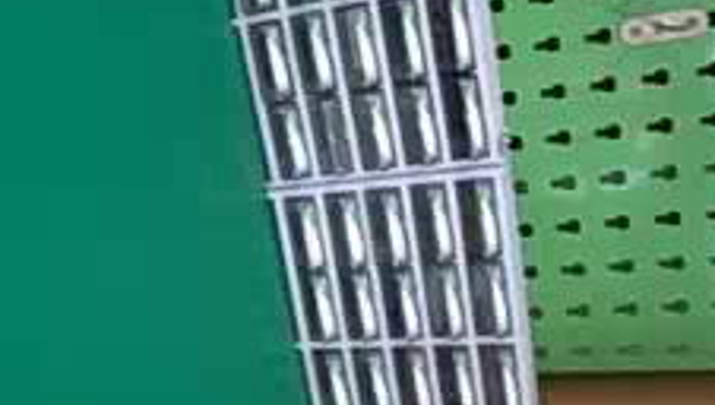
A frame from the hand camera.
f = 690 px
Give the depth of point (552, 80) relative to the camera. In cm, please. Leave out the unit.
Answer: 72.2
Tell me how far into the scene point (96, 194) sits, measured from the camera. In cm, please. Leave out the unit.
Answer: 42.5
What's the depth of point (261, 178) in this frame, in cm? Leave out the unit.
Answer: 66.1
Between point (292, 397) and point (352, 7), what's the distance, in cm? Leave out the unit.
Answer: 38.5
